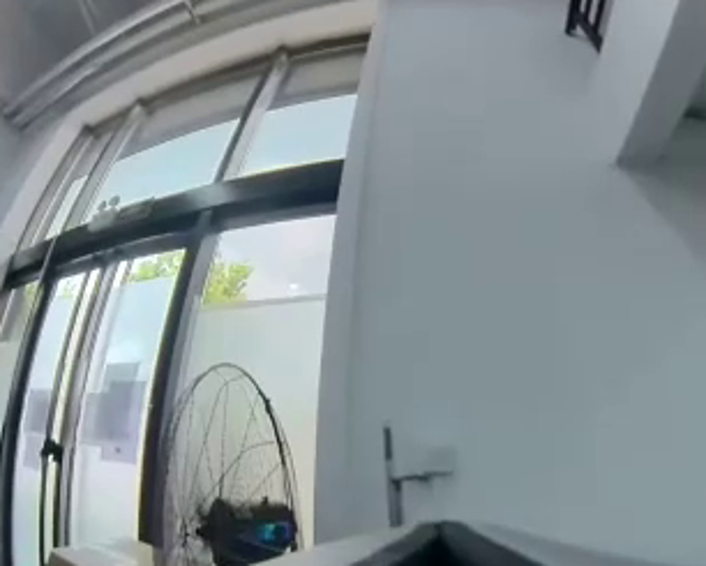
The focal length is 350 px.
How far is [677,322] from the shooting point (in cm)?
84.3

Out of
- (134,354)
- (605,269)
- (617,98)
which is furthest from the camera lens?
(134,354)

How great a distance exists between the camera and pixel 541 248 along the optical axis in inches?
42.99

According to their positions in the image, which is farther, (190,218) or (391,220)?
(190,218)

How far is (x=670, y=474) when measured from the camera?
0.636 metres

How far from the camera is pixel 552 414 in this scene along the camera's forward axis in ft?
2.715

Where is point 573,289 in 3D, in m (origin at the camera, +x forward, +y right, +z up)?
(0.992, 0.706, 0.000)

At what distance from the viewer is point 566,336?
92.7 cm

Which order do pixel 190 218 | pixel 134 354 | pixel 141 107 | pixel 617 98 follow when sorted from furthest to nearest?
pixel 141 107 > pixel 190 218 > pixel 134 354 > pixel 617 98

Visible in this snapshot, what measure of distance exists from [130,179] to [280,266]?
5.774 feet

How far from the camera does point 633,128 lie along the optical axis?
1.073 metres

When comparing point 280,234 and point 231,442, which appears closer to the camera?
point 231,442

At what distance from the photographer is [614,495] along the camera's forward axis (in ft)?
2.183

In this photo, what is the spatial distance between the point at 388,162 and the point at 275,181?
2.419ft

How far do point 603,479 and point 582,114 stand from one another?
1568 millimetres

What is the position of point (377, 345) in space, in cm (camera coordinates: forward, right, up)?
(107.0, 7.3, -19.2)

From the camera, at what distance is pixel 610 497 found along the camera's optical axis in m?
0.667

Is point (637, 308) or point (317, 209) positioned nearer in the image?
point (637, 308)

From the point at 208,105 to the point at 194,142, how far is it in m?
0.507

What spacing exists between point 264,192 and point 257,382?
1004 mm

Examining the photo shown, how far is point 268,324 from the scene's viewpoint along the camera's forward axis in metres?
1.584

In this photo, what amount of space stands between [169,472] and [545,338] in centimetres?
157.4

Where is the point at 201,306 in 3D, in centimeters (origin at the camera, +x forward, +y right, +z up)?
(175.7, -76.6, -9.9)
